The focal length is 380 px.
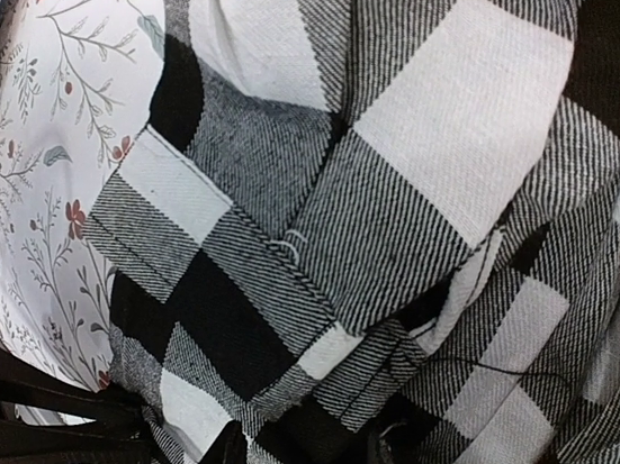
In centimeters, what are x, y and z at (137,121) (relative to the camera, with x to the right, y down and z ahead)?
(-6.3, -4.1, 12.8)

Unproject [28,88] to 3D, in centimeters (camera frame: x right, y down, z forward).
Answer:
(-16.4, -8.5, 17.2)

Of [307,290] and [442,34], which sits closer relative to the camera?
[442,34]

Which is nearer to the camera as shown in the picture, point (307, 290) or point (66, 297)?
point (307, 290)

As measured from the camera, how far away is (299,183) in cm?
8.2

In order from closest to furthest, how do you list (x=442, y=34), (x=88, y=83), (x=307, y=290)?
(x=442, y=34) → (x=307, y=290) → (x=88, y=83)

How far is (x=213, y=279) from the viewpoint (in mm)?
96

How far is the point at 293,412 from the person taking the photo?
3.53 inches

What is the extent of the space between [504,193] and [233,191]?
0.200 feet

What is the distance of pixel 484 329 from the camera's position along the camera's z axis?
72 millimetres

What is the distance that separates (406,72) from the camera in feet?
0.216

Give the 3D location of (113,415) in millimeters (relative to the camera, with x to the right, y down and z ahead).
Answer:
(-79, 73, 128)

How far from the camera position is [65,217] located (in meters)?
0.155

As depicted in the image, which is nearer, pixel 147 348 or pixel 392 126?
pixel 392 126

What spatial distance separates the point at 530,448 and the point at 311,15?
0.097 m

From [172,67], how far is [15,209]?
0.550 feet

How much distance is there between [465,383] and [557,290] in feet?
0.089

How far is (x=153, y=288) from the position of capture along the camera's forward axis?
0.107 metres

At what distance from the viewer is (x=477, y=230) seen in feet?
0.207

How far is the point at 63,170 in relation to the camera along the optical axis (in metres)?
0.154

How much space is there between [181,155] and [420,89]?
0.065m

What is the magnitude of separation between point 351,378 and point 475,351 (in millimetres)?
28

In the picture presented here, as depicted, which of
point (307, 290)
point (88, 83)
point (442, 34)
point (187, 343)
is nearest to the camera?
point (442, 34)
